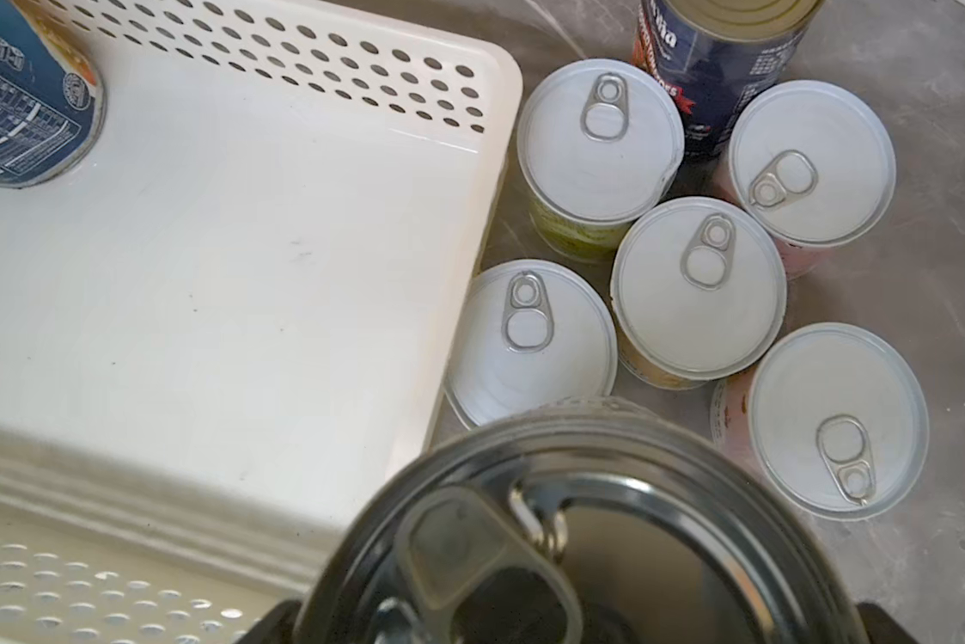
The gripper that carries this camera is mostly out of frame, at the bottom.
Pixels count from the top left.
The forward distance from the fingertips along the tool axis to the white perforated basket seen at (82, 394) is 18.1 centimetres.
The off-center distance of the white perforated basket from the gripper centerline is 25.0 centimetres left.
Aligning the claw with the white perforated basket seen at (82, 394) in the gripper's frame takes 25.0 centimetres left and 8.3 centimetres down.
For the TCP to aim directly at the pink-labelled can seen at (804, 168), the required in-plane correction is 10.5 centimetres right and 2.2 centimetres up.
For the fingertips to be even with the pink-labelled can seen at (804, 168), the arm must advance 19.9 centimetres.
